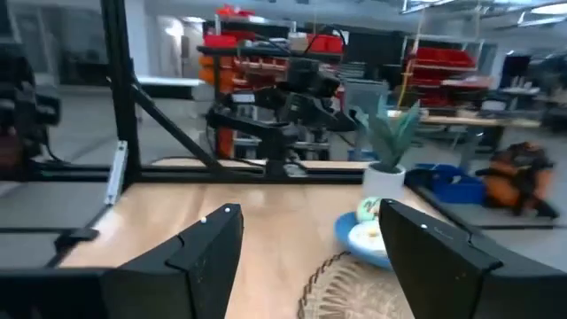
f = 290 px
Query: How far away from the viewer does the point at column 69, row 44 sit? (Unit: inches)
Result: roughly 169.8 in
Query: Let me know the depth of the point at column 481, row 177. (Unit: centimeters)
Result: roughly 276.9 cm
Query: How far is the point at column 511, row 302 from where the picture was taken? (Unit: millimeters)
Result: roughly 52 mm
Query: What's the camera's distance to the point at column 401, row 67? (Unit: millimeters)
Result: roughly 4111 mm
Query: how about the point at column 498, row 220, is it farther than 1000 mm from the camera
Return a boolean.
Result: true
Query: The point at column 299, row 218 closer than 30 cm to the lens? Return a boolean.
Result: false
